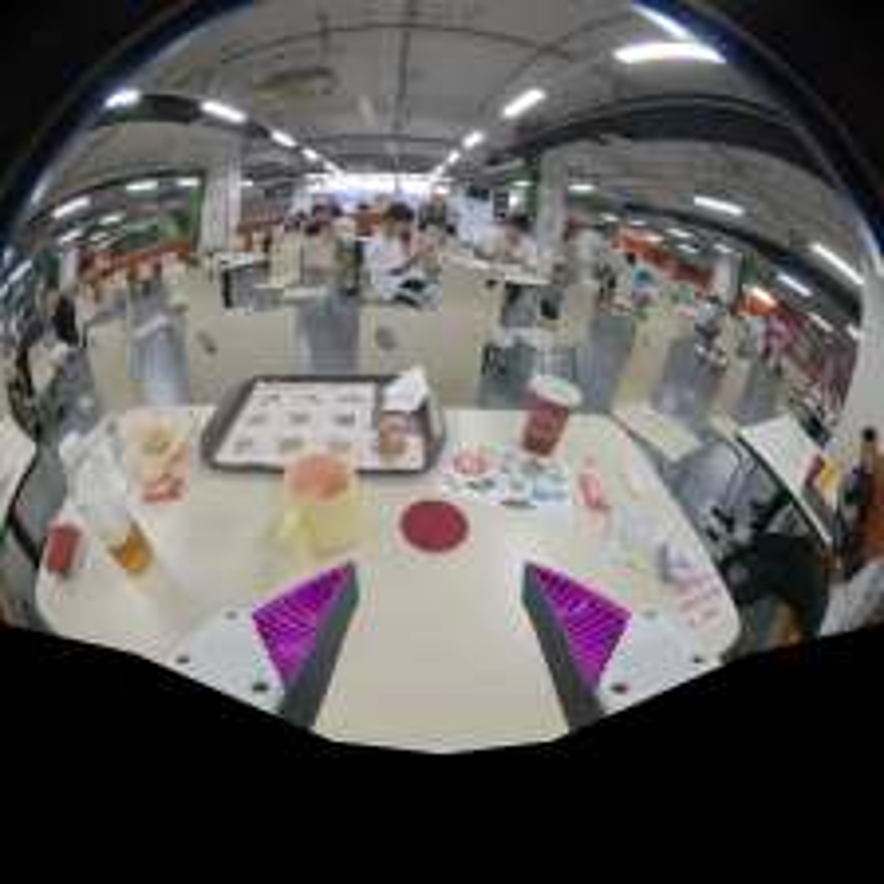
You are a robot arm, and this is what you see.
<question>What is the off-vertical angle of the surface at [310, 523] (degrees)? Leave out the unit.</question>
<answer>4</answer>
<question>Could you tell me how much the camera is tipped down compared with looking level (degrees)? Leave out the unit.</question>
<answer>38</answer>
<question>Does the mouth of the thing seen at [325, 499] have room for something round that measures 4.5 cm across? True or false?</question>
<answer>True.</answer>
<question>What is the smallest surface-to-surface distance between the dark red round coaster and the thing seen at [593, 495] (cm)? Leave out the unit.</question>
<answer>20.8</answer>
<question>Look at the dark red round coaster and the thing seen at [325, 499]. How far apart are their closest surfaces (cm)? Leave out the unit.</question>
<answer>5.9</answer>
